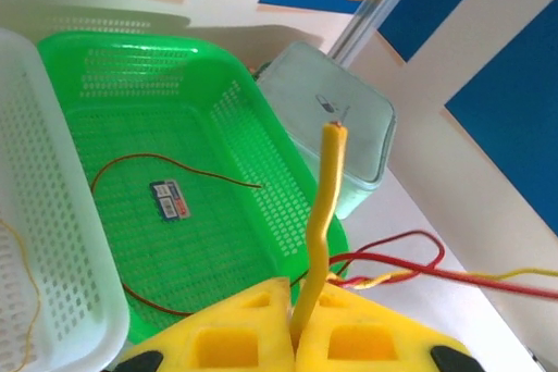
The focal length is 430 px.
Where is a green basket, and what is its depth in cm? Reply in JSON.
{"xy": [176, 98], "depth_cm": 61.5}
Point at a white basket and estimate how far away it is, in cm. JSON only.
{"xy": [10, 161], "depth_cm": 42.7}
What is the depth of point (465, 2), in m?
0.735
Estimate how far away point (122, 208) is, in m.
0.476
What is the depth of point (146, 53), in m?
0.543
